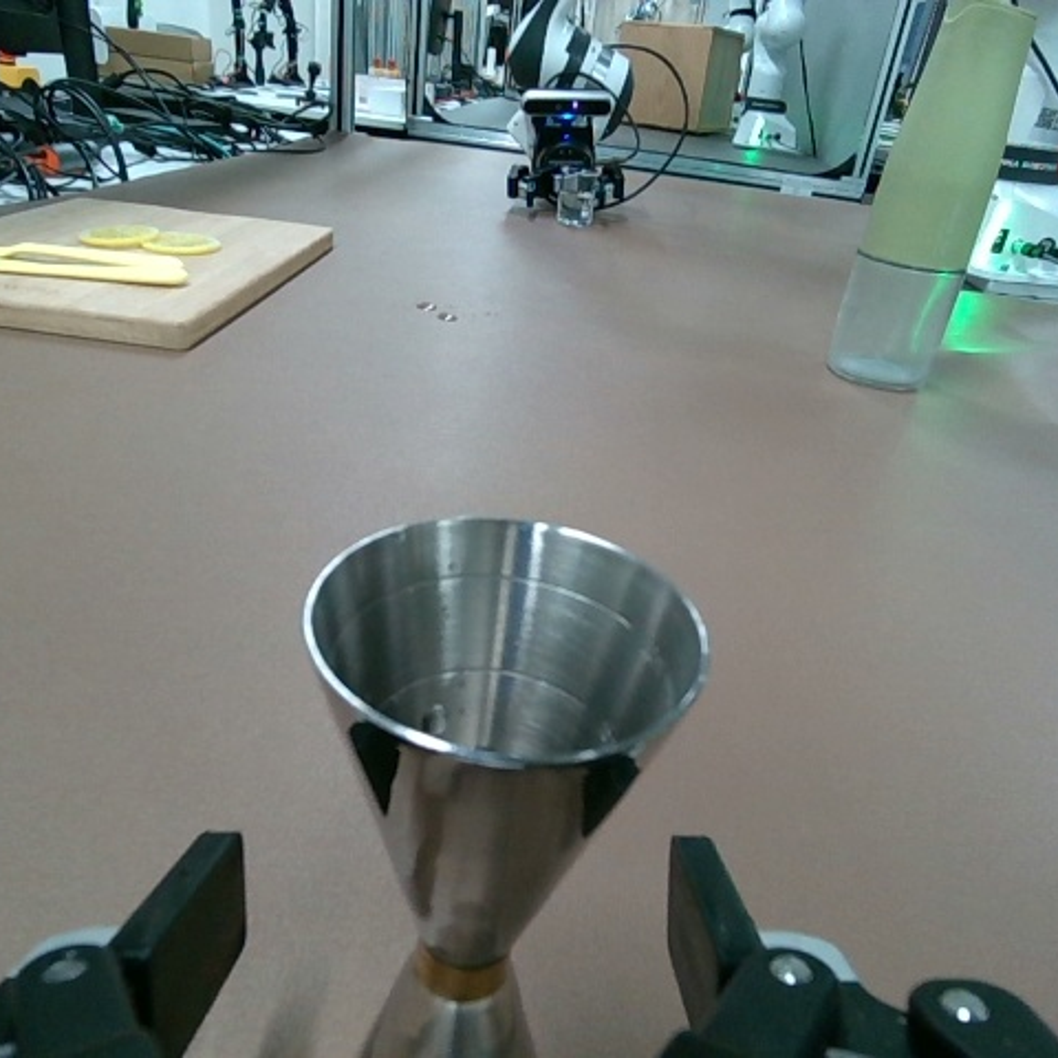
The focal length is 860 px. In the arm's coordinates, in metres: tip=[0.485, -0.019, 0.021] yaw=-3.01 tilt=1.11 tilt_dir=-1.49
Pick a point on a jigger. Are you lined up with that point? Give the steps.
Jigger: at (508, 662)
Going straight down, the gripper lands at: (459, 861)
Gap right in the image ≈ 0.005 m
Gap up in the image ≈ -0.011 m (measured in the arm's xy plane; from this camera angle, the point appears above the landing spot)
Image right, in the arm's axes = (cos(yaw), sin(yaw)) = (cos(-3.01), sin(-3.01)) = (-0.991, -0.131)
Image up, in the arm's axes = (-sin(yaw), cos(yaw)) = (0.131, -0.991)
Move = gap right · image right + gap up · image up = 0.005 · (-0.991, -0.131) + (-0.011) · (0.131, -0.991) = (-0.006, 0.010) m
New position = tip + move = (0.485, -0.019) + (-0.006, 0.010) = (0.479, -0.009) m
Length of the move = √((-0.006)² + 0.010²) = 0.012 m
Lined up (within 0.02 m)? 0.012 < 0.02, so yes
